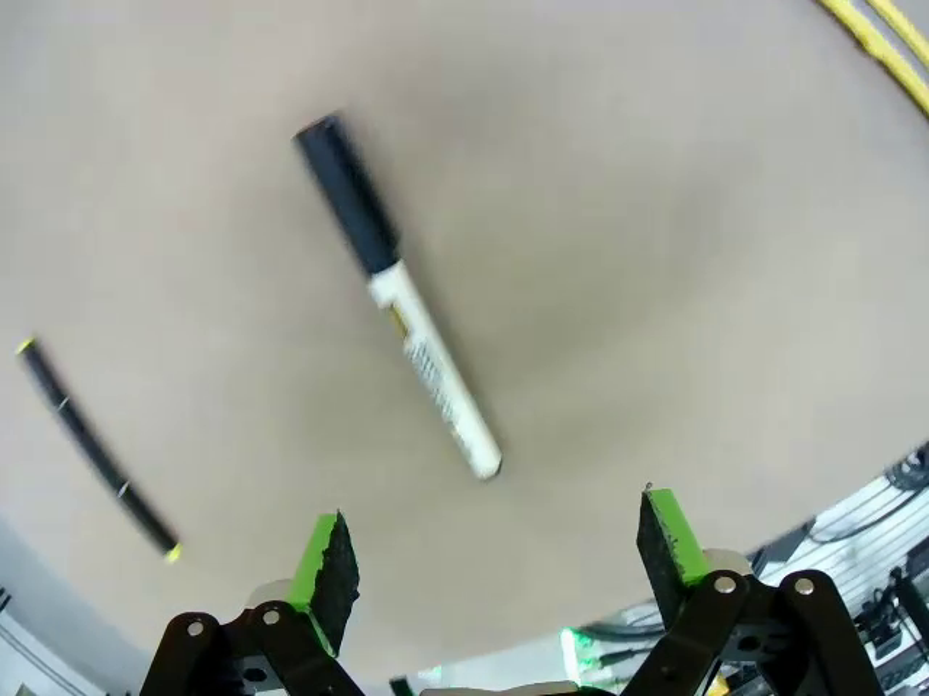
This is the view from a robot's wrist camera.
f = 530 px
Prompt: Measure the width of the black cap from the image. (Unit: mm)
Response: 14 mm.

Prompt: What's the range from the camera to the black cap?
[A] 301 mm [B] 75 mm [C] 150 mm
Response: C

